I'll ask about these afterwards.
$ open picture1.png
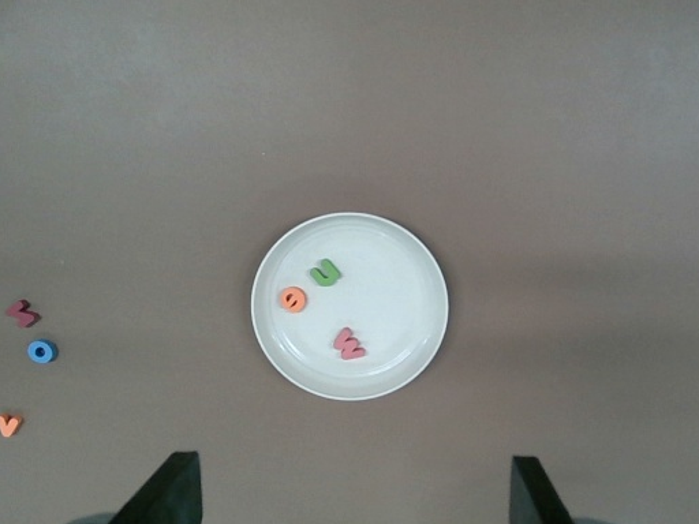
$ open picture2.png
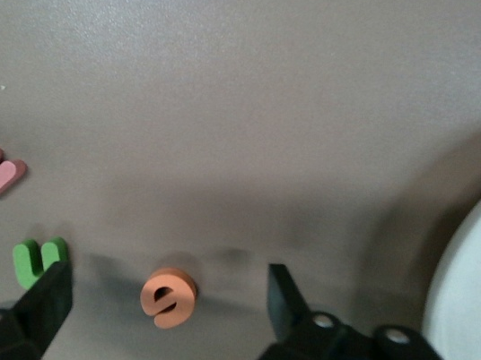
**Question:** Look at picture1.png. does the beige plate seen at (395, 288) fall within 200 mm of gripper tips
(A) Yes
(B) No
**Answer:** (B)

